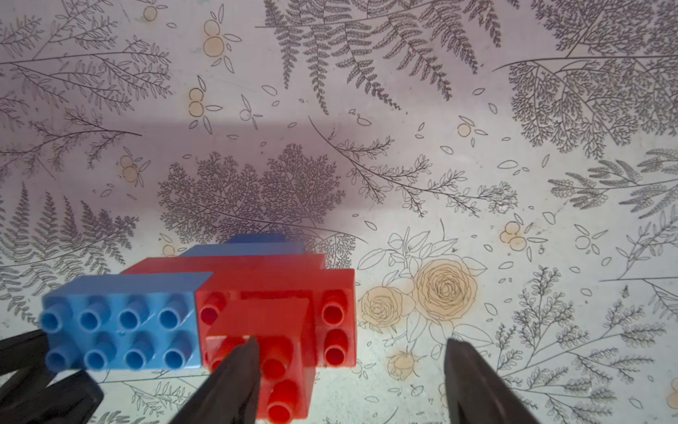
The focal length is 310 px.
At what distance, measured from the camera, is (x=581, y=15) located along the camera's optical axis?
6.14 inches

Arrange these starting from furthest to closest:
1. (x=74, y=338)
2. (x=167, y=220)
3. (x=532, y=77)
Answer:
(x=167, y=220) > (x=532, y=77) > (x=74, y=338)

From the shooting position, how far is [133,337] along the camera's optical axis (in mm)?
126

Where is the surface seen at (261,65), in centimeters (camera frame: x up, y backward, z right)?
(8.1, -18.0, -4.5)

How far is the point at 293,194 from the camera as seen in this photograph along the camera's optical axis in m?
0.194

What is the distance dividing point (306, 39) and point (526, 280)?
187 mm

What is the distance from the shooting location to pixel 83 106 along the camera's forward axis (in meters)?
0.199

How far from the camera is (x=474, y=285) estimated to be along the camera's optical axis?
0.192 m

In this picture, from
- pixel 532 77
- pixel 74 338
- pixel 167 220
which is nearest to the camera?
pixel 74 338

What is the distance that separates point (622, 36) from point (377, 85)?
0.133 metres

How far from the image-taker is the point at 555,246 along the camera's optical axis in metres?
0.182

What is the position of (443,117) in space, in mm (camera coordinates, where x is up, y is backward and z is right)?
(51, -174, 61)

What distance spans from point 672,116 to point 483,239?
0.386ft

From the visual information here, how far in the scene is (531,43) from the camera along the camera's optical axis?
0.161m

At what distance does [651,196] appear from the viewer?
0.558 ft

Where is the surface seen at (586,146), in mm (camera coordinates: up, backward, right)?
(35, -169, 140)

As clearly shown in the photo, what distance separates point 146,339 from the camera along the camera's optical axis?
0.411 ft

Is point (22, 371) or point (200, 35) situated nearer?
point (22, 371)

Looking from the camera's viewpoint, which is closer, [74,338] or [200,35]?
[74,338]

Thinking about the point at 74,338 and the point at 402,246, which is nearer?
the point at 74,338

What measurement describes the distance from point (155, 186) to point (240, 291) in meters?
0.123
